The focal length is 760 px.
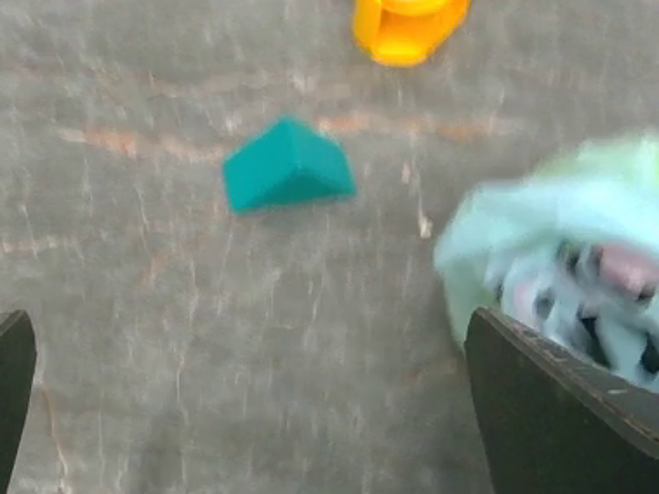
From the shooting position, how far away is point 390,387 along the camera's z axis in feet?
0.845

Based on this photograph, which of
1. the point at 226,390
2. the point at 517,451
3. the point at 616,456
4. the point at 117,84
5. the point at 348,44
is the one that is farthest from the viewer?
the point at 348,44

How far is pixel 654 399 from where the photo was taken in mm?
106

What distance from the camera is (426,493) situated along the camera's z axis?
0.793 ft

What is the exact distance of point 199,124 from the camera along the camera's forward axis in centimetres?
30.2

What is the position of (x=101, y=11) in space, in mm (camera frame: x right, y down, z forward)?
(-102, -105, 326)

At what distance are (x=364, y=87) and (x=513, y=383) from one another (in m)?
0.211

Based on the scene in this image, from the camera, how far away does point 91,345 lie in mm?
251

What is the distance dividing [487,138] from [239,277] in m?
0.120

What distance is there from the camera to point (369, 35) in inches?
12.72

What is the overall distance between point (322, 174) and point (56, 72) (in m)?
0.124

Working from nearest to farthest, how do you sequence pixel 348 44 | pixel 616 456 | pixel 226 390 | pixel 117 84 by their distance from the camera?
pixel 616 456, pixel 226 390, pixel 117 84, pixel 348 44

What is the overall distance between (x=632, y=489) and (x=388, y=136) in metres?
0.231

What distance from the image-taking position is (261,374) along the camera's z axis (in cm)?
25.4

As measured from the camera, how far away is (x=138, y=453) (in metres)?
0.236

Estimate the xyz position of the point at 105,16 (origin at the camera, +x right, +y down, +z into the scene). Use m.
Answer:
(-0.100, -0.102, 0.325)

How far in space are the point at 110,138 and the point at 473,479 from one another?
7.24 inches

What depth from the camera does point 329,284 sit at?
0.898 feet

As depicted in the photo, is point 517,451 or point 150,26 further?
point 150,26

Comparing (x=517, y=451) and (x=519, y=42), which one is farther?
(x=519, y=42)

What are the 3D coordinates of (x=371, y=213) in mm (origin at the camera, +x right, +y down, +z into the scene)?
(15, -13, 290)

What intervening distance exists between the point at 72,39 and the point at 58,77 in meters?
0.022

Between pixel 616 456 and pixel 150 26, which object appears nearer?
pixel 616 456
